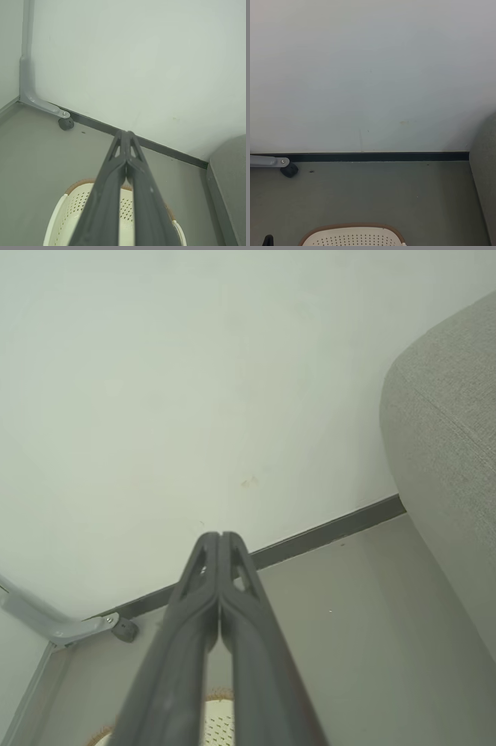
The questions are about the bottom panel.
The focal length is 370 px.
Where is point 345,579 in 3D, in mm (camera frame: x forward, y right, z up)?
(679, 183, -153)

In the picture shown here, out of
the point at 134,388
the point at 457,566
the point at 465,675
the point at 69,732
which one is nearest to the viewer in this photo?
the point at 457,566

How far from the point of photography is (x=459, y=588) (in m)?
0.38

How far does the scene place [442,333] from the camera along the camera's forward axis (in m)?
0.43

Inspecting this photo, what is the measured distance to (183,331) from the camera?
0.54 meters

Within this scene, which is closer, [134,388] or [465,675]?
[465,675]

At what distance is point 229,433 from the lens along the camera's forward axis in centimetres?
62.9

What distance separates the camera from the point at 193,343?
0.55 metres

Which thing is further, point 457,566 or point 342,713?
point 342,713

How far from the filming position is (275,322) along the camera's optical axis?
0.53 m

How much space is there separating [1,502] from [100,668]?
0.44 meters

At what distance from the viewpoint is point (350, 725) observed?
18.91 inches

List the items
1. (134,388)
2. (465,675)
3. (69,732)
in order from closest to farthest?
(465,675)
(134,388)
(69,732)

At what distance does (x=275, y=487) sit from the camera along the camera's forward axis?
0.69 meters

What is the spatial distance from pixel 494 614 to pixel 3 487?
79.4cm

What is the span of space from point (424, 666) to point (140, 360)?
1.994ft

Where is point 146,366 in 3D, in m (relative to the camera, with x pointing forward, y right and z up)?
(0.567, -0.154, 0.200)

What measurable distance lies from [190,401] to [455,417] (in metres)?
0.39

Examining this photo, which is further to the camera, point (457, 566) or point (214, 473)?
point (214, 473)

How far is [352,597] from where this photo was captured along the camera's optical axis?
64.0 cm

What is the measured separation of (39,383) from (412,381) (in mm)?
538

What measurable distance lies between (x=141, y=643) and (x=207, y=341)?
25.80 inches

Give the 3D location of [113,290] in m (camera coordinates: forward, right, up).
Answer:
(0.509, -0.183, 0.281)
